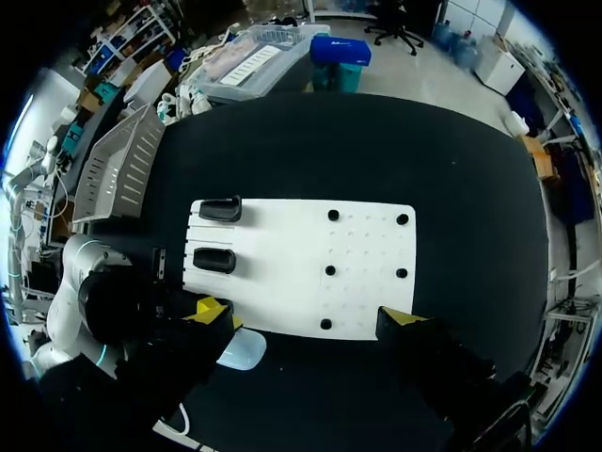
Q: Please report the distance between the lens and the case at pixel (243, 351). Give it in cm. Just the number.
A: 12.3
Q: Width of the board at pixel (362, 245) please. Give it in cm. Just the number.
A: 16.0
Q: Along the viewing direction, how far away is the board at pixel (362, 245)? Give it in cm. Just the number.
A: 21.3
